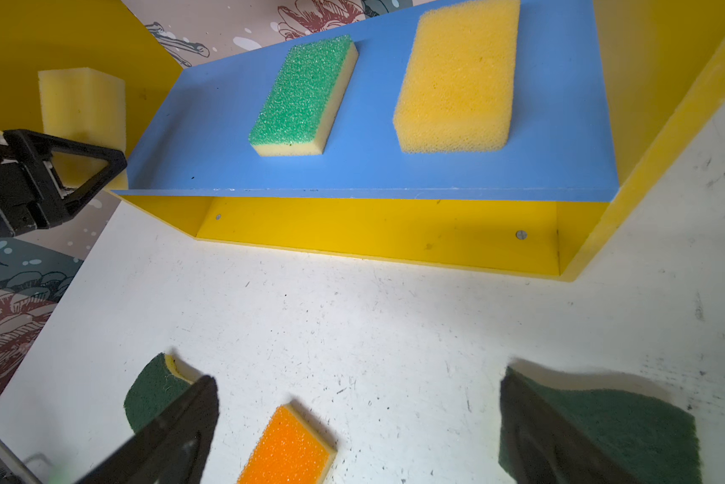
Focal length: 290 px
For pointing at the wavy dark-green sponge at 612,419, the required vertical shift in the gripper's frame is down.
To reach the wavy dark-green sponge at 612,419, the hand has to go right.
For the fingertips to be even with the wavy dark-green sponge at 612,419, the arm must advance 2.2 inches.
